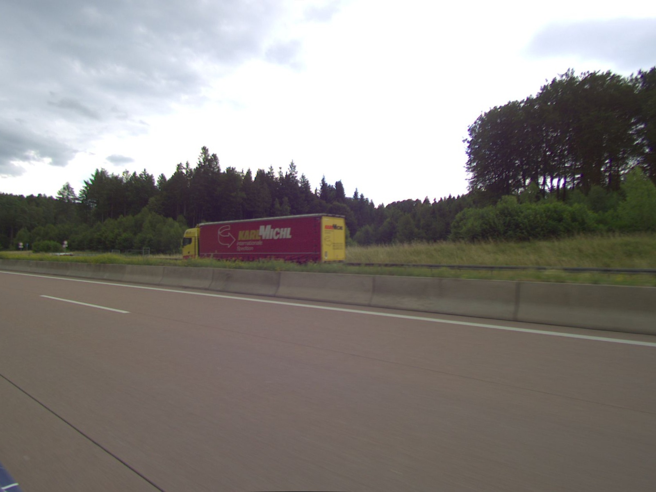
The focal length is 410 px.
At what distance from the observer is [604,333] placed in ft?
24.0

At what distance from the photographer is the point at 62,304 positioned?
425 inches

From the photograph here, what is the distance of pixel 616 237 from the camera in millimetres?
29902

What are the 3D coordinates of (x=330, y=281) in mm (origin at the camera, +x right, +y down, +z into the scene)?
(60, 981, 11862)

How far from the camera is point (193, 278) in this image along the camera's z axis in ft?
52.1

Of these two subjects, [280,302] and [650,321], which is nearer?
[650,321]

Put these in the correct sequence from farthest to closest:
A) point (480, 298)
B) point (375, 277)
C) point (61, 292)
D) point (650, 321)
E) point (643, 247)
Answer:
1. point (643, 247)
2. point (61, 292)
3. point (375, 277)
4. point (480, 298)
5. point (650, 321)

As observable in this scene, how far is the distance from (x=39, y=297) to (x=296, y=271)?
27.4 feet

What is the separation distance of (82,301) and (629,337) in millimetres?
12682

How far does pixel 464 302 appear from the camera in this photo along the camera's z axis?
9.43 metres

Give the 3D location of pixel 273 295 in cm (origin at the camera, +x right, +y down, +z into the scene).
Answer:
(-174, 152, 1293)

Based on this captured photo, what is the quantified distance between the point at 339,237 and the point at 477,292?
1665cm

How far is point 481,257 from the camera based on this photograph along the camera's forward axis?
3143cm

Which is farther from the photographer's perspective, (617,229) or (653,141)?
(653,141)

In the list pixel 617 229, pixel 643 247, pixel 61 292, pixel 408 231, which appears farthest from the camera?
pixel 408 231

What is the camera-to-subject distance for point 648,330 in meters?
7.41

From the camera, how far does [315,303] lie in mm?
11115

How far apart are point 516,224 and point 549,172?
2112 inches

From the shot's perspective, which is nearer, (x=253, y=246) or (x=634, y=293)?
(x=634, y=293)

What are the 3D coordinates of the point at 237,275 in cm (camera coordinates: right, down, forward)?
(-321, 103, 1432)

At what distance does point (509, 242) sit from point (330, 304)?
2695 cm

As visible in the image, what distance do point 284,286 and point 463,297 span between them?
219 inches

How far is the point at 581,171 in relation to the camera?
250ft
